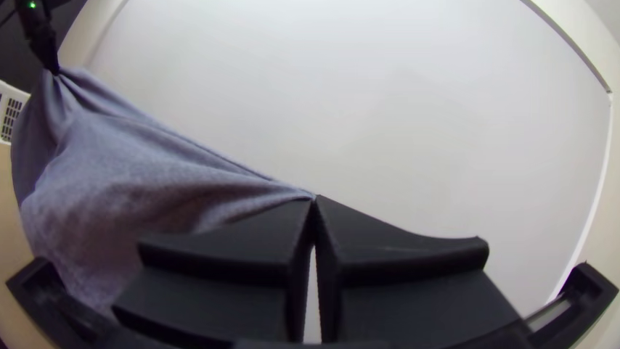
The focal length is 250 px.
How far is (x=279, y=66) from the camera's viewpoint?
53.5cm

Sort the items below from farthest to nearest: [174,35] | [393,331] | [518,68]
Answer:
[174,35], [518,68], [393,331]

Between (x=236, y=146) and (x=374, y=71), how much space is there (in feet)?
1.17

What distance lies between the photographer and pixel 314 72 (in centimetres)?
52.2

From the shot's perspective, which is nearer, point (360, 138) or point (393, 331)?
point (393, 331)

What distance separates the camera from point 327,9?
51.3 centimetres

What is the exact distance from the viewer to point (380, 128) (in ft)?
1.65

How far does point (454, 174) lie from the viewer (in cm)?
47.7

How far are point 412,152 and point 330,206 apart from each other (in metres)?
0.46

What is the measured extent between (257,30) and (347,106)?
306 millimetres

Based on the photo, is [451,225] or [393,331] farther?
[451,225]

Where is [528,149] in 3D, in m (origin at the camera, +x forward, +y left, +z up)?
(0.440, -0.539, 0.037)

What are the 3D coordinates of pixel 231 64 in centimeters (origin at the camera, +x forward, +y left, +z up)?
(55.3, 19.7, 26.8)

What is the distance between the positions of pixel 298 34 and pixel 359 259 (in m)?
0.60

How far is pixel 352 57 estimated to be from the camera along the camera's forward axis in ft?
1.66

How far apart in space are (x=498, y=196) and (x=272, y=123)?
55.3 cm

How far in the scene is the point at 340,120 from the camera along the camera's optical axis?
0.52m

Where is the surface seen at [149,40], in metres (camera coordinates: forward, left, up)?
(0.599, 0.533, 0.411)

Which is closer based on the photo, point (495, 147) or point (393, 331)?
point (393, 331)

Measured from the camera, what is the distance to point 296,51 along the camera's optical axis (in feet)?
1.73

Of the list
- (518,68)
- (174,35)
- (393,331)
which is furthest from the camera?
(174,35)

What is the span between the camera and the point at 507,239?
454 millimetres

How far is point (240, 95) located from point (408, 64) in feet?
1.30
